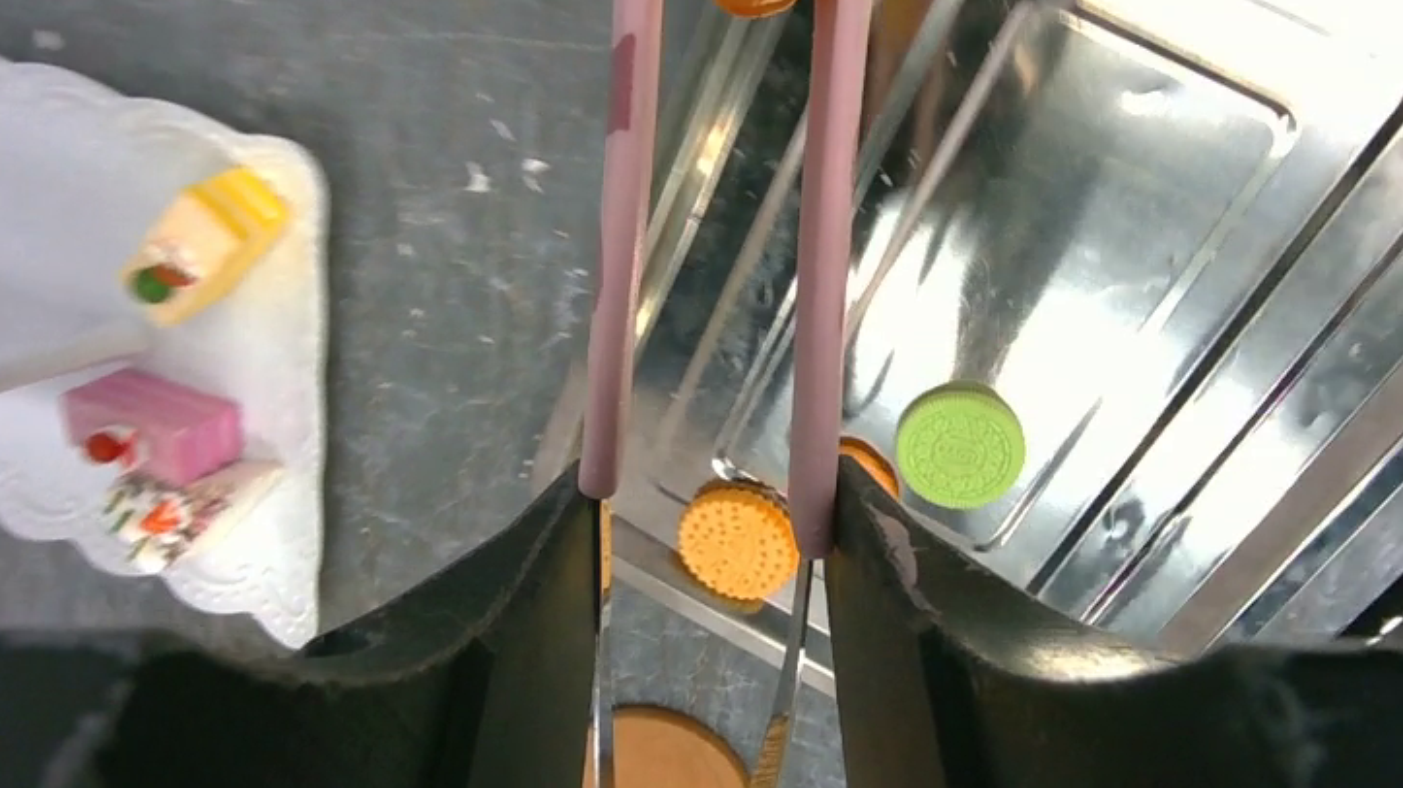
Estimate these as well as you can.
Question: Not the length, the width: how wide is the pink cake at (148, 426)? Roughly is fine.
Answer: 4 cm

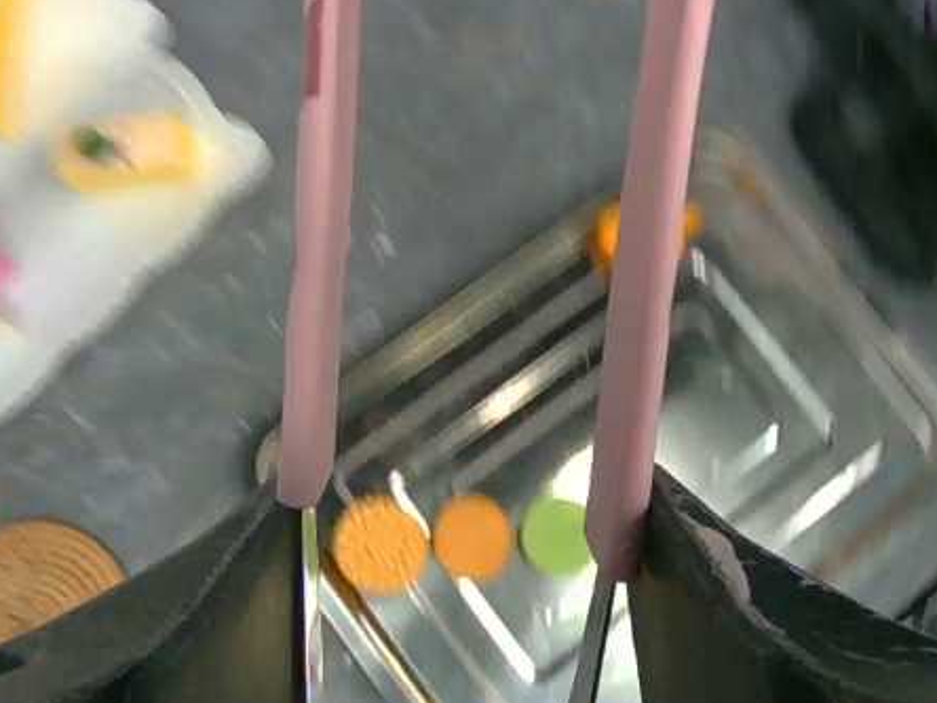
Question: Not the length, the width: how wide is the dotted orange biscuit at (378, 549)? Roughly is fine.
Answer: 5 cm

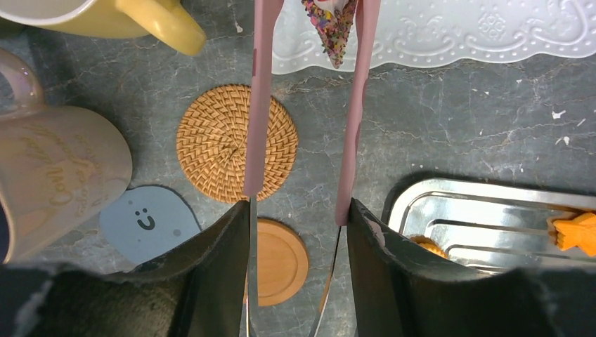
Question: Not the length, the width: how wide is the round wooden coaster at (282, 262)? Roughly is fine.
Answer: 5 cm

